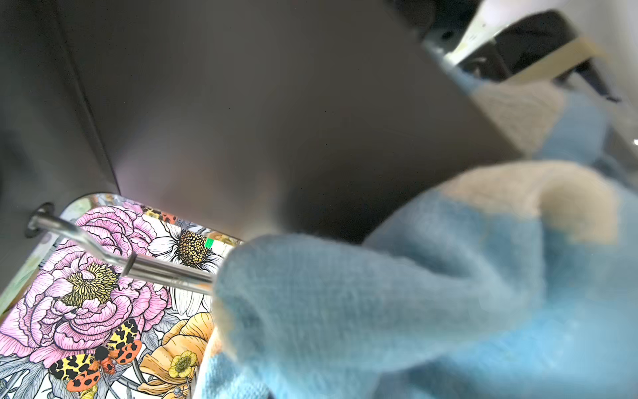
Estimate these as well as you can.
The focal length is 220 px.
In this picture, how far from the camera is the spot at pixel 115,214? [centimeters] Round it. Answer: 56 cm
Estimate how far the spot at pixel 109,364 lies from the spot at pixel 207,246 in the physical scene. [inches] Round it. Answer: 12 in
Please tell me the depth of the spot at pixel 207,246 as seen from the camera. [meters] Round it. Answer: 0.65 m
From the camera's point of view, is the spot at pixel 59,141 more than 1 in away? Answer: yes
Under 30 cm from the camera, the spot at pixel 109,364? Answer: no
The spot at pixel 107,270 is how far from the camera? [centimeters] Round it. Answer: 53 cm
